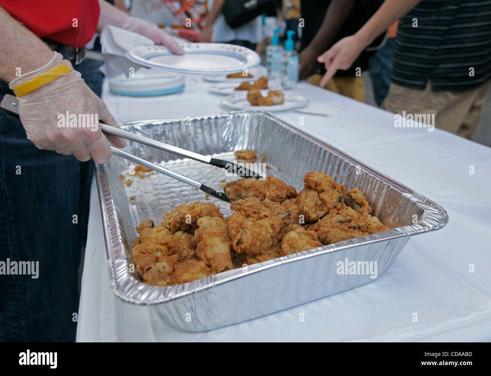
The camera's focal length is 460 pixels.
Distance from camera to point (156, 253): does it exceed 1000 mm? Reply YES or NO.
NO
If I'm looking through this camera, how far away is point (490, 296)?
52 cm
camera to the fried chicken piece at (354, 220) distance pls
58 cm
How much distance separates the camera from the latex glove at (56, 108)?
60 cm
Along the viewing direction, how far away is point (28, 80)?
59 cm
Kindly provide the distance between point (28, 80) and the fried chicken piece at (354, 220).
46 cm
